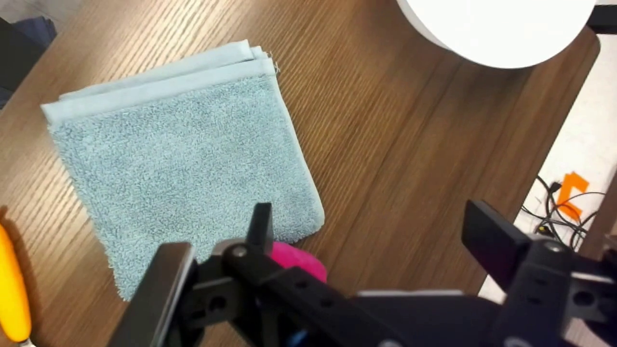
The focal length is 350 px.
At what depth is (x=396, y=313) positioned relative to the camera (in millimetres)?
88

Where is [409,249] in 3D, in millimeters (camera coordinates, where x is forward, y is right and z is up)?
(345, 98, -73)

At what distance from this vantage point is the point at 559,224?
1120 mm

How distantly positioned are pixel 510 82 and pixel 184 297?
1.283ft

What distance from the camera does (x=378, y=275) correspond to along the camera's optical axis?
1.107 ft

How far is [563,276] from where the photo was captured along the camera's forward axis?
9.4 cm

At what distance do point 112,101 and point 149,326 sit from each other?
219mm

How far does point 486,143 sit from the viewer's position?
0.365 metres

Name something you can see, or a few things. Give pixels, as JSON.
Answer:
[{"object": "plushy", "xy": [299, 260]}]

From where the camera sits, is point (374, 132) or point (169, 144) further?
point (374, 132)

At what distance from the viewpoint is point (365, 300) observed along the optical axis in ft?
0.310

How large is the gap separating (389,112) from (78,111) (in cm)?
25.5

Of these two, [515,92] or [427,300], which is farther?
[515,92]

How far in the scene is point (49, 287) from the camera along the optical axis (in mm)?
273

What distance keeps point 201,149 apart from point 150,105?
48 millimetres

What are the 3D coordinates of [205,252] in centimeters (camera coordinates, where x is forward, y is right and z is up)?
(27.4, -8.1, -6.0)

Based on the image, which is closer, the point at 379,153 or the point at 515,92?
the point at 379,153

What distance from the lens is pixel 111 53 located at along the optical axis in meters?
0.282
